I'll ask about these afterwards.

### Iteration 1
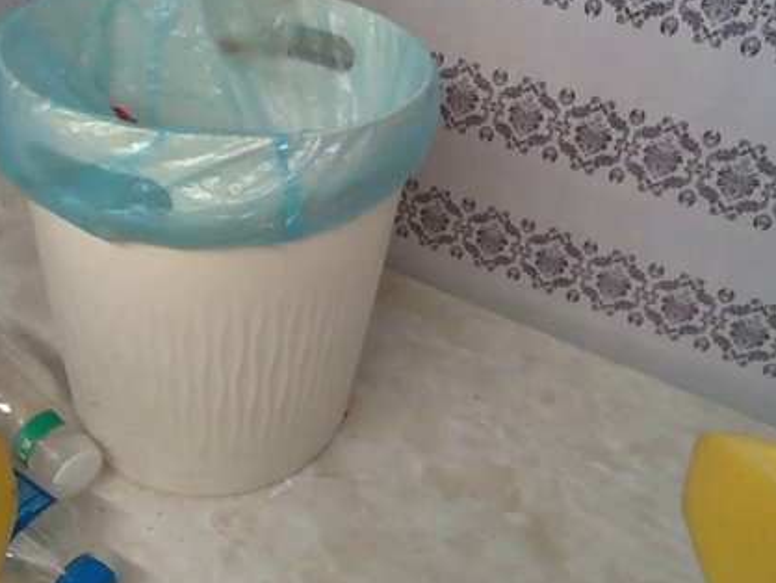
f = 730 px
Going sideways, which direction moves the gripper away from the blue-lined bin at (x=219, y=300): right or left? right
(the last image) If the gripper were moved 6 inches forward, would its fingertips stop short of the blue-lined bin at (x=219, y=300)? yes

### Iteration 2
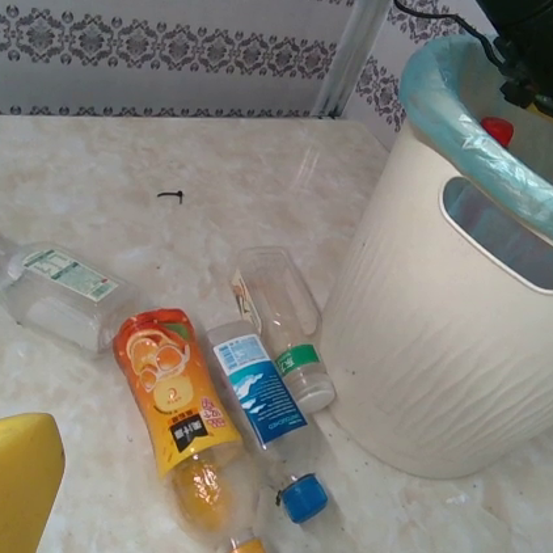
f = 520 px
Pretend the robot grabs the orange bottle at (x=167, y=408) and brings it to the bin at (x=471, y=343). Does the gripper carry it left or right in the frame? right
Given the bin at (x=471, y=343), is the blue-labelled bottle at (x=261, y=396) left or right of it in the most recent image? left
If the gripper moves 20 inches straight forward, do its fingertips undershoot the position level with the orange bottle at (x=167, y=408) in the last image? no
